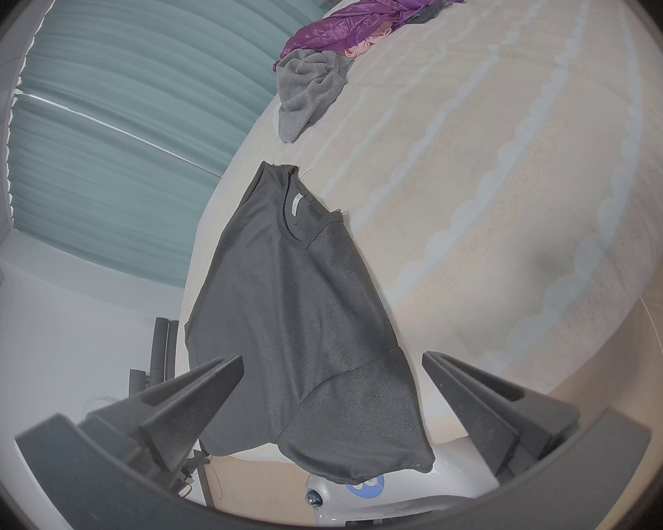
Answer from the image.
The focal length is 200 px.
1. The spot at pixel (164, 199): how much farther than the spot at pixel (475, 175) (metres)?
About 1.255 metres
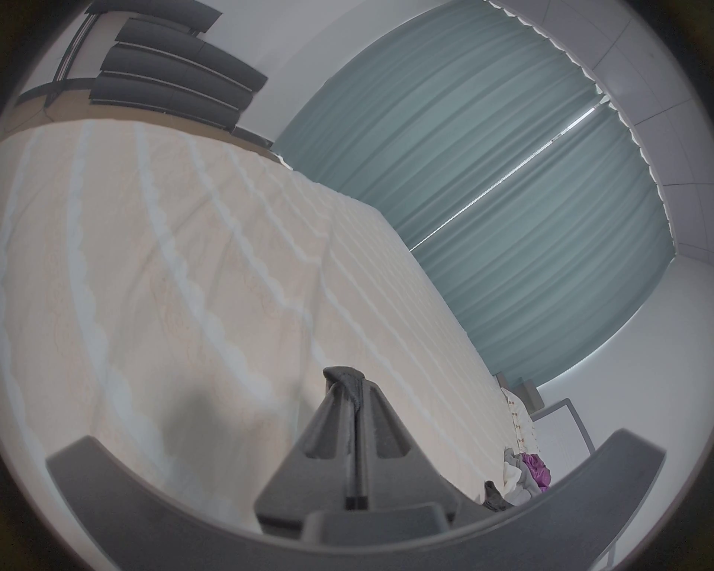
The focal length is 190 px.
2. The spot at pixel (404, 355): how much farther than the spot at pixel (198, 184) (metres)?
About 0.138 metres
